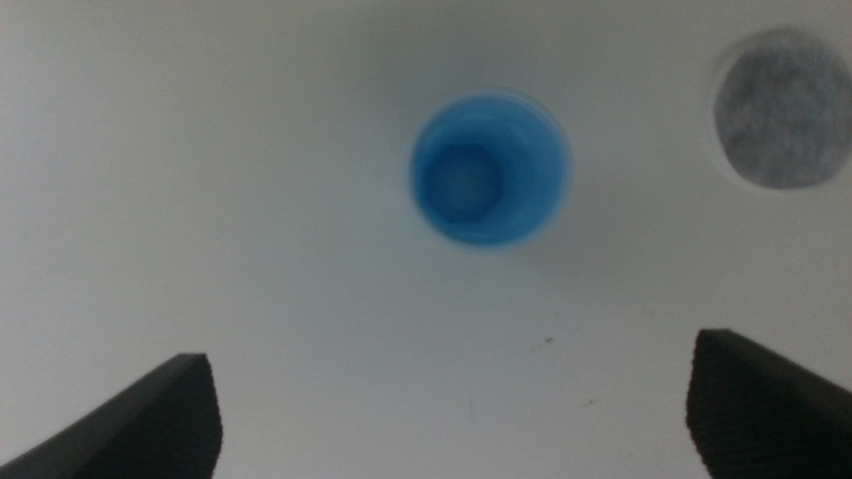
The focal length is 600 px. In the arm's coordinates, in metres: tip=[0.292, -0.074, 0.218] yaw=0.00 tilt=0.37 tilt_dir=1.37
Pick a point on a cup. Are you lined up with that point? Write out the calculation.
Cup: at (489, 169)
Going straight down, the gripper lands at: (409, 286)
Error right in the image ≈ 0.046 m
Error up in the image ≈ 0.061 m
Image right, in the arm's axes = (cos(yaw), sin(yaw)) = (cos(0.00), sin(0.00)) = (1.000, 0.000)
Image up, in the arm's axes = (-sin(yaw), cos(yaw)) = (0.000, 1.000)
Move = error right × image right + error up × image up = 0.046 × (1.000, 0.000) + 0.061 × (0.000, 1.000) = (0.046, 0.061) m
Target = tip + move = (0.292, -0.074) + (0.046, 0.061) = (0.338, -0.013) m
Distance to move = √(0.046² + 0.061²) = 0.076 m
Lined up (within 0.02 m)? 0.076 ≥ 0.02, so no
